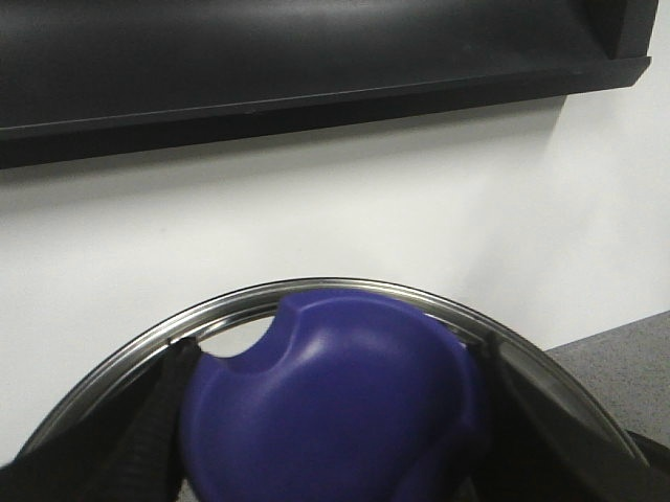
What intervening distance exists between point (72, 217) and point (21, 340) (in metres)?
0.10

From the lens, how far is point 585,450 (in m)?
0.07

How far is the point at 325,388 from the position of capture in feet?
0.32

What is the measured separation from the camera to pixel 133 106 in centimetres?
29.3

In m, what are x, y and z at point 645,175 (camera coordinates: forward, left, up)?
(0.560, -0.334, 0.057)

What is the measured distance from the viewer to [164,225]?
0.39 meters

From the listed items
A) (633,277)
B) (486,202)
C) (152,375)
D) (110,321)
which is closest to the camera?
(152,375)

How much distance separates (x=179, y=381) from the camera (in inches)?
3.54

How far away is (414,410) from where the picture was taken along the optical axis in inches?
3.81

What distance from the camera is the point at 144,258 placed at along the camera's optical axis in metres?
0.39

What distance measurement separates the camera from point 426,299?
0.17 metres

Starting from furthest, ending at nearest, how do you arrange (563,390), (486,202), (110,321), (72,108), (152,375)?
(486,202), (110,321), (72,108), (563,390), (152,375)

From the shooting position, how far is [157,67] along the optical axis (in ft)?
0.99

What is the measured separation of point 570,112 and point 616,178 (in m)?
0.10

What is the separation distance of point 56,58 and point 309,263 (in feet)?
0.79

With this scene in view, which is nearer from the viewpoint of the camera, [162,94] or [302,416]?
[302,416]

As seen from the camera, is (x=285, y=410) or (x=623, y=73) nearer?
(x=285, y=410)

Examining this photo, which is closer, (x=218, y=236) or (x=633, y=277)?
(x=218, y=236)

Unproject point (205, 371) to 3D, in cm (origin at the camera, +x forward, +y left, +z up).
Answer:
(9.3, 2.4, -2.6)

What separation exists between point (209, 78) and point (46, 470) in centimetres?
27.9

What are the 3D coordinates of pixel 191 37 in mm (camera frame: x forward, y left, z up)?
(310, 87, 115)

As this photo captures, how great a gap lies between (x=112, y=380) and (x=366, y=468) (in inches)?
3.06

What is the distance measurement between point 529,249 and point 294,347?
485 mm
